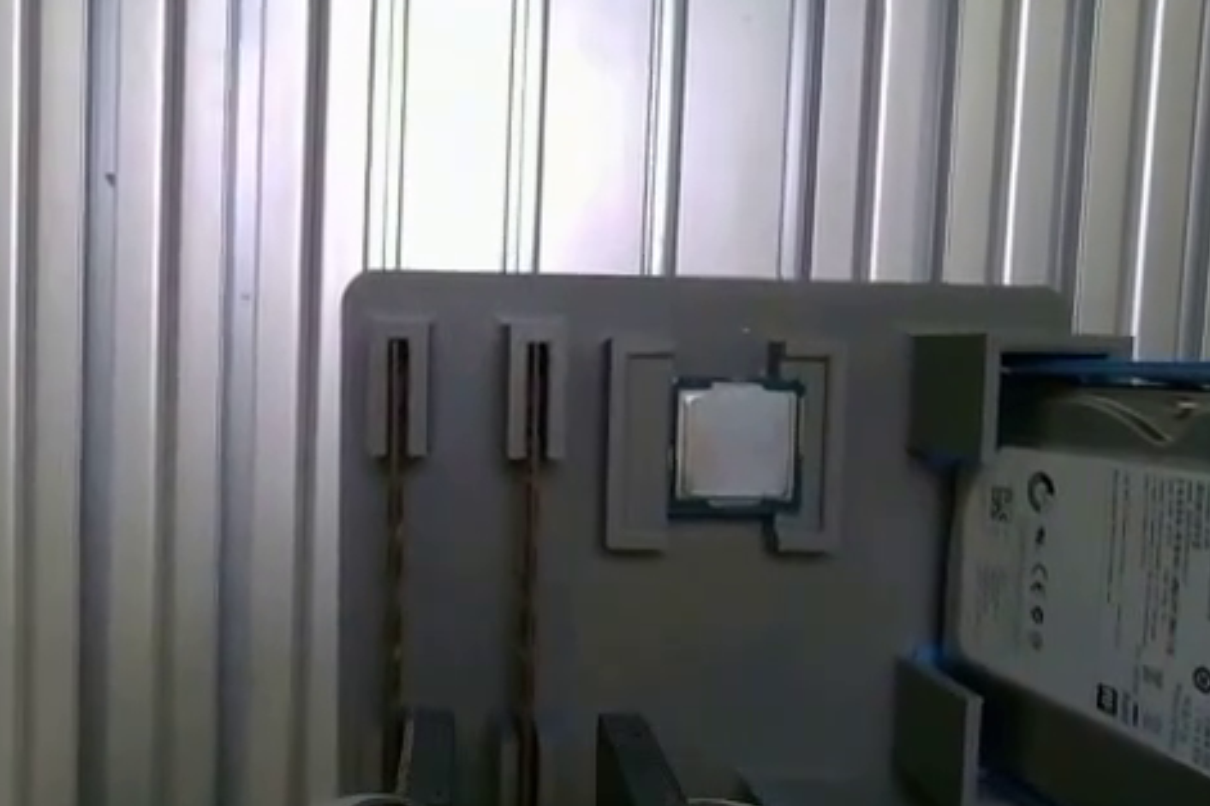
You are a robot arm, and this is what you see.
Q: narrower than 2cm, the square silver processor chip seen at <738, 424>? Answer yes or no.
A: no
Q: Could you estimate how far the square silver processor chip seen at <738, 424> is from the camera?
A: Estimated at 27.1cm.
